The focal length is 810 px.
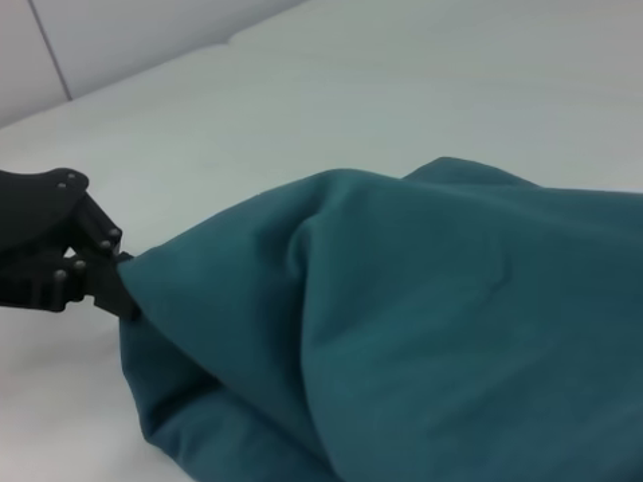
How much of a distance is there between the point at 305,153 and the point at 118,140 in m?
0.21

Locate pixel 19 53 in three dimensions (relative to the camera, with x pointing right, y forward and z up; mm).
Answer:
(-307, 822, 191)

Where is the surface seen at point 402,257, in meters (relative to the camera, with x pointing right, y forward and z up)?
(0.029, 0.296, -0.006)

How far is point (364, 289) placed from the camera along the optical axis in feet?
0.95

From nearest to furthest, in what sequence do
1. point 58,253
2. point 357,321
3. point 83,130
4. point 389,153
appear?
point 357,321 < point 58,253 < point 389,153 < point 83,130

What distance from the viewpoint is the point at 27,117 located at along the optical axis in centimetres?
84.4

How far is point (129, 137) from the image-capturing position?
697 mm

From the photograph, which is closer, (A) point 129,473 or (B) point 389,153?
(A) point 129,473

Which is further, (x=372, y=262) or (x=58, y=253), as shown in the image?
(x=58, y=253)

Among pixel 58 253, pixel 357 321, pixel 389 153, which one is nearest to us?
pixel 357 321

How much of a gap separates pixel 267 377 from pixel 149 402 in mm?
83

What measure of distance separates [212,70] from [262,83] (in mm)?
98

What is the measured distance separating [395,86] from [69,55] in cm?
39.1

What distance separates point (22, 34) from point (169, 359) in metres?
0.58

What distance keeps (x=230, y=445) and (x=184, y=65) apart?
609mm

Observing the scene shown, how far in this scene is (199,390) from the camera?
0.36 meters

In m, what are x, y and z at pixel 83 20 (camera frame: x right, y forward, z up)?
(-0.250, 0.849, 0.232)

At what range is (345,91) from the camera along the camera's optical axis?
66.6 cm

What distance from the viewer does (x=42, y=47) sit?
2.736 ft

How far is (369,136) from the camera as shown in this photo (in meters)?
0.57

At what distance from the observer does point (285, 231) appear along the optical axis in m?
0.31

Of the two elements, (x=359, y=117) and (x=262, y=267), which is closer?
(x=262, y=267)

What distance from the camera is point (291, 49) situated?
2.675ft
